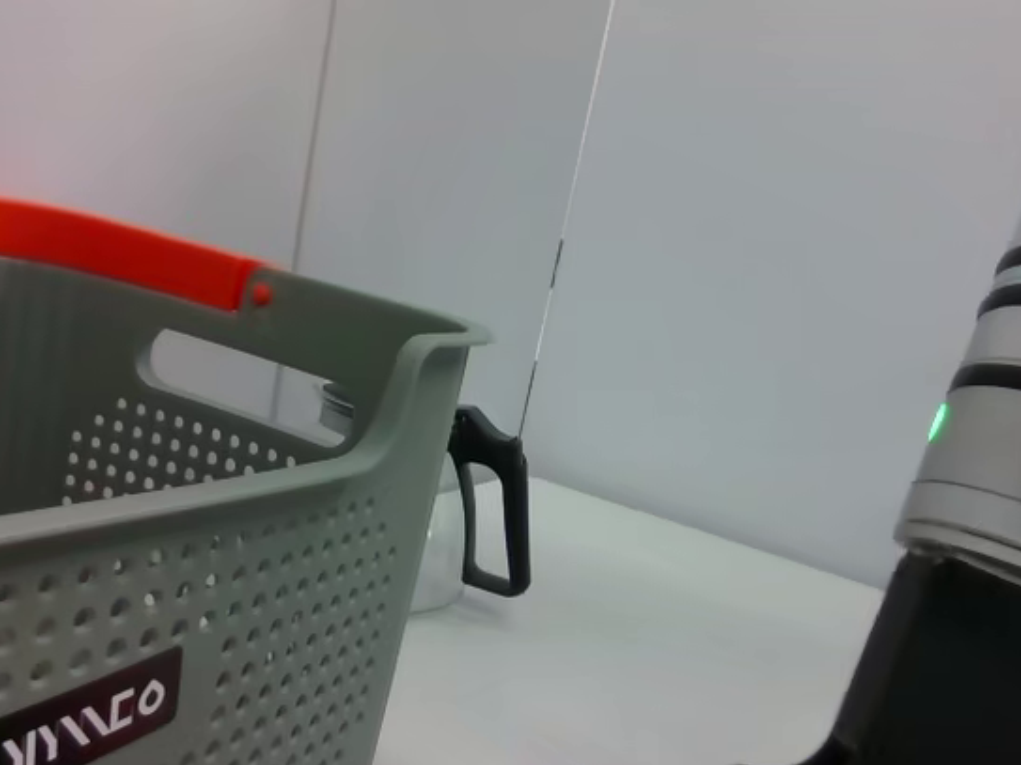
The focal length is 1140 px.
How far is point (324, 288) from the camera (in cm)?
45.0
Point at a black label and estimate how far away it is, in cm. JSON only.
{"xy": [68, 732], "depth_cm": 26.5}
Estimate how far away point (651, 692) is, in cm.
62.2
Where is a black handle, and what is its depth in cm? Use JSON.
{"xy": [476, 442], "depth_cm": 63.9}
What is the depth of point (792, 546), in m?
0.958
